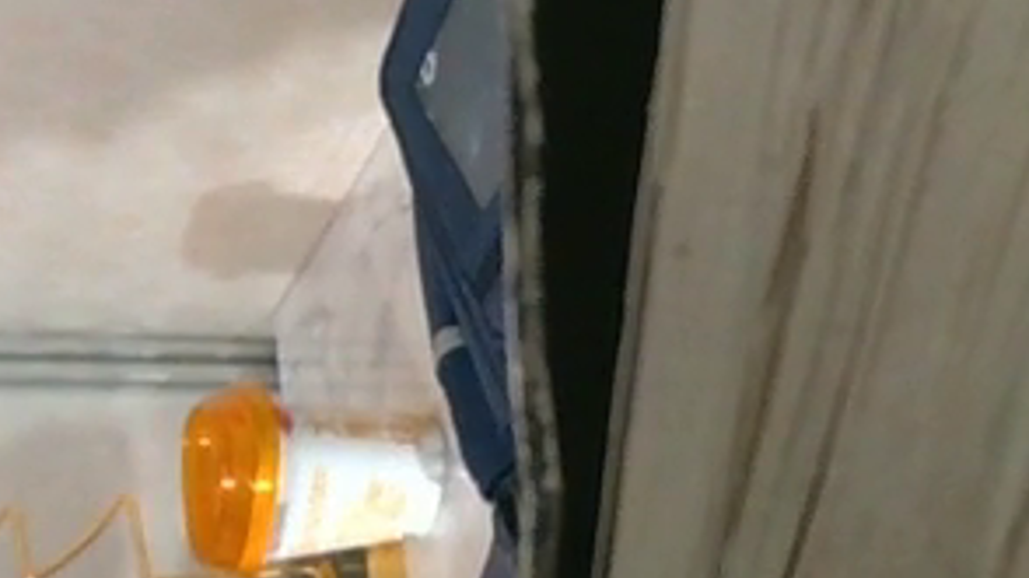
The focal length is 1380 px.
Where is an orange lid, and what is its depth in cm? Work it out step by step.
Pixel: (236, 429)
Endpoints: (232, 390), (232, 569)
Span in the image = 569 - 390 = 179 px
True span ≈ 8.5 cm
Depth = focal length × true span / span in the image = 1380 × 8.5 / 179 = 65.5 cm
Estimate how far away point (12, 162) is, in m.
0.748
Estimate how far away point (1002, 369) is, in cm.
5.3
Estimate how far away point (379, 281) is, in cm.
79.7
